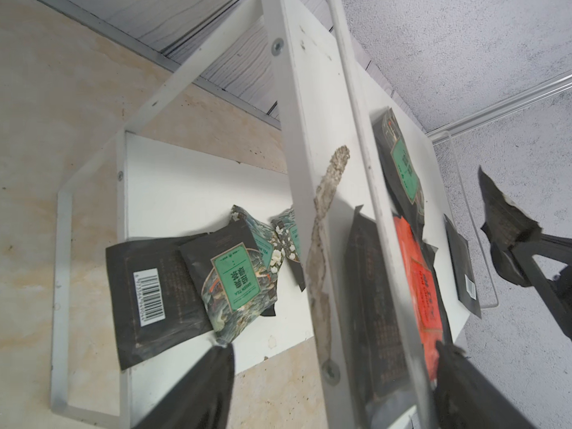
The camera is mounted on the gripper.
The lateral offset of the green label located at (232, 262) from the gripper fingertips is 8.3 cm left.
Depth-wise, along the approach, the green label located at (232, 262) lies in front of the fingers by 13.8 cm.
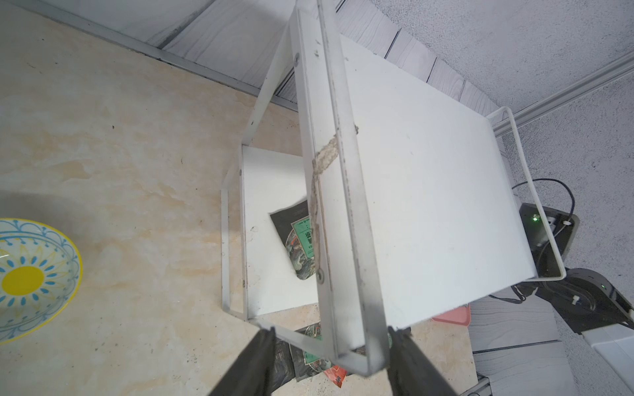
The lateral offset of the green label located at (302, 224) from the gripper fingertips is 2.9 cm left.
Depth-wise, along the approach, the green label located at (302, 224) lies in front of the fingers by 18.9 cm.
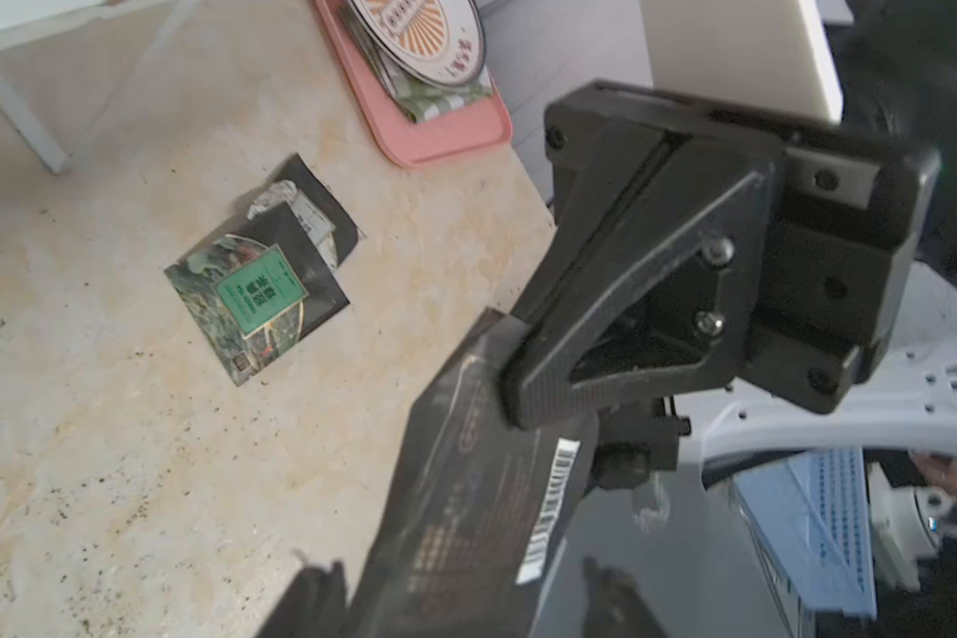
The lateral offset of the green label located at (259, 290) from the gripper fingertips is 11.4 cm left.
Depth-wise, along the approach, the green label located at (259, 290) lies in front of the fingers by 27.5 cm.
